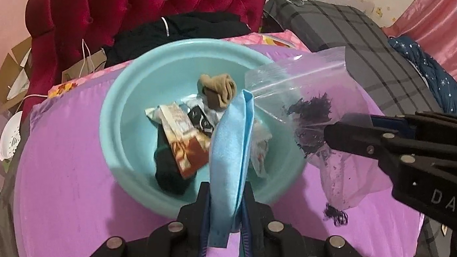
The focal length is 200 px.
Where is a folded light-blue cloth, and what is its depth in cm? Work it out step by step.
Position in the image: (232, 152)
Opposite edges: (209, 165), (247, 170)
Apparent span = √((247 − 209)² + (170 − 165)²) = 38 px
Real span ≈ 2.1 cm
Depth = focal length × real span / apparent span = 200 × 2.1 / 38 = 11.1 cm
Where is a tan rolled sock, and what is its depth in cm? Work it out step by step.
Position in the image: (216, 90)
Opposite edges: (217, 75), (218, 109)
Apparent span = √((218 − 217)² + (109 − 75)²) = 34 px
Real span ≈ 5.0 cm
Depth = focal length × real span / apparent span = 200 × 5.0 / 34 = 29.4 cm
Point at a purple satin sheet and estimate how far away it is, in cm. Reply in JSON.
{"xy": [70, 188], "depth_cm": 24.4}
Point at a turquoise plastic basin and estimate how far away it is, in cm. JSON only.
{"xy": [119, 107], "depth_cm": 24.2}
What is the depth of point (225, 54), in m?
0.312
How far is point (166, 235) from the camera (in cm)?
7.2
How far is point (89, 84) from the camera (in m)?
0.338
